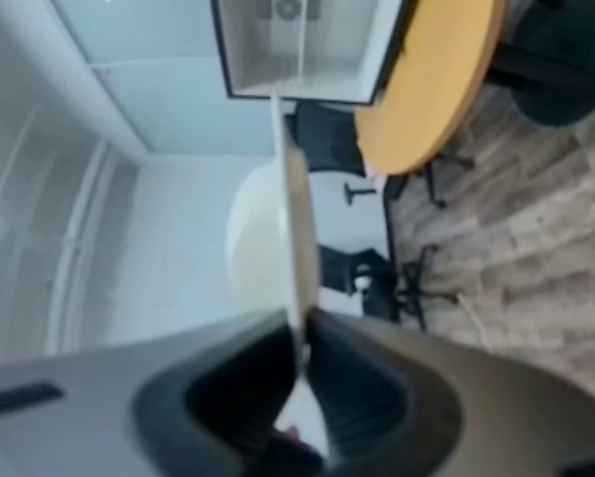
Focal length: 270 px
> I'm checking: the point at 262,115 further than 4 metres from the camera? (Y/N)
N
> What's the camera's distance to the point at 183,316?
about 2.09 metres
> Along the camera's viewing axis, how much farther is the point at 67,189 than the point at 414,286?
about 0.43 metres
